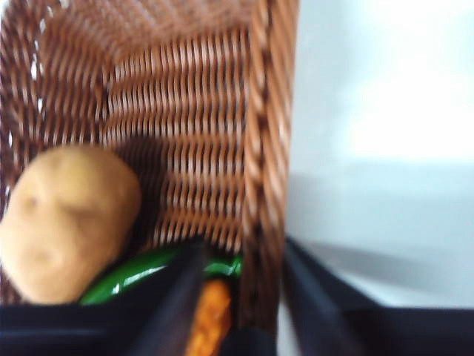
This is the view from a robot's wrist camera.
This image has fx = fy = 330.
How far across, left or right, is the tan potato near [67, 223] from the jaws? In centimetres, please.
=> Left by 9 cm
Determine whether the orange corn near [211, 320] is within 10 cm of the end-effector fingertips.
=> Yep
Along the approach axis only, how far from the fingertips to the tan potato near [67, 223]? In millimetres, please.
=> 44 mm
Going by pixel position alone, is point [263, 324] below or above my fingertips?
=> Below
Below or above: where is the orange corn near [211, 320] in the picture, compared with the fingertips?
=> Below
